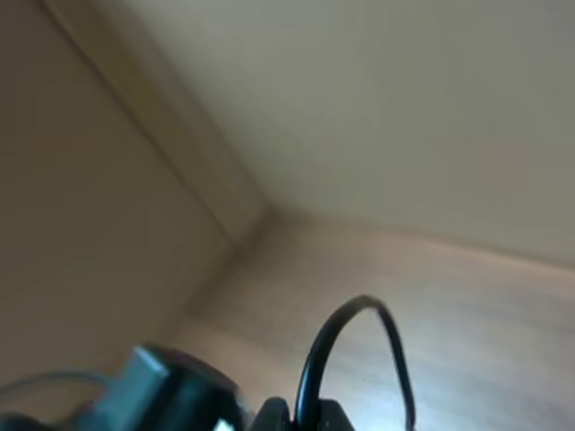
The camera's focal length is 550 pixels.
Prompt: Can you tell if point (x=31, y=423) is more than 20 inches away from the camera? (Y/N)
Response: N.

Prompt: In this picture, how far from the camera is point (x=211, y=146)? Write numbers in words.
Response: Forty inches.

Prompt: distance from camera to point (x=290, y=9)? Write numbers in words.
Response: Twenty-six inches.

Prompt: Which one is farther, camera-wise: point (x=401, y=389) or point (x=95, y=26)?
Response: Point (x=95, y=26).

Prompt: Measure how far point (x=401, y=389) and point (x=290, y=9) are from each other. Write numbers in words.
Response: Nineteen inches.

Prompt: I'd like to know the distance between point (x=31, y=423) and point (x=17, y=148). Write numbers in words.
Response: Twenty-four inches.

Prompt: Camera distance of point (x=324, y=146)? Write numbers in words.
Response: Thirty-three inches.

